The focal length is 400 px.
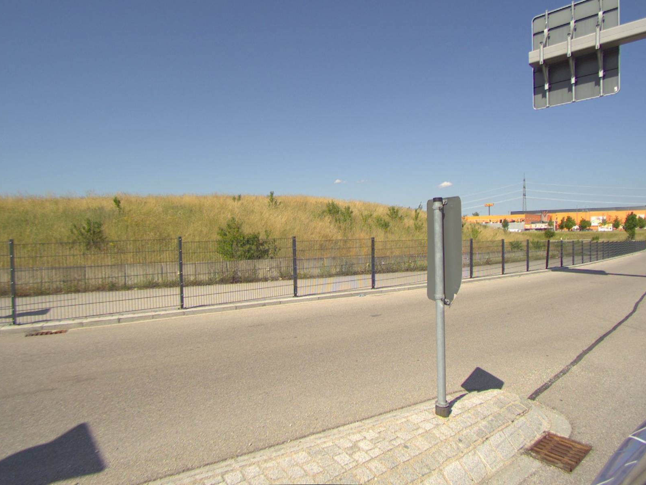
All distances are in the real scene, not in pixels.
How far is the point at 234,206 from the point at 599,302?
19537 millimetres

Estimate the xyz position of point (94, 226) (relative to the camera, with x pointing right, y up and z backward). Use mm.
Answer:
(-8585, 557, -14973)

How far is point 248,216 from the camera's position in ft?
71.8

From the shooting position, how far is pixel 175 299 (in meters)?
9.12

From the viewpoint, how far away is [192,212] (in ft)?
75.9

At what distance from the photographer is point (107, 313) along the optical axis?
7.53m

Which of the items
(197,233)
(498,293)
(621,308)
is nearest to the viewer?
(621,308)

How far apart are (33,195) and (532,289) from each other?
2286 centimetres

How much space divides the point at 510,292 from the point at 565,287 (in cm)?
250

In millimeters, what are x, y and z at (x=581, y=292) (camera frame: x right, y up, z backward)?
(6921, -1296, -10813)

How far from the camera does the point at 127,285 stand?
1144 centimetres

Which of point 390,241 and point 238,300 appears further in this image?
point 390,241

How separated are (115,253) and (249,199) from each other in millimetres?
16264

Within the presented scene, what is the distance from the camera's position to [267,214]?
23.9m

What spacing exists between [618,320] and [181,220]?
61.0 feet

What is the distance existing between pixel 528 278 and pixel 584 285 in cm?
211

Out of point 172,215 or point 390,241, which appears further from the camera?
point 390,241

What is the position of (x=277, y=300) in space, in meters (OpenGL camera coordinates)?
(-0.96, -1.16, -8.46)

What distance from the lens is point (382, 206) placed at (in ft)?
126

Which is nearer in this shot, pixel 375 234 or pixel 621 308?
pixel 621 308

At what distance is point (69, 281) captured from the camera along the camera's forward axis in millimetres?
10923

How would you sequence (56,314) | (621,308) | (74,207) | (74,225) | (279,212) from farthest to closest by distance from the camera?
1. (279,212)
2. (74,207)
3. (74,225)
4. (621,308)
5. (56,314)

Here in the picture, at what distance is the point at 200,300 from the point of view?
906 centimetres
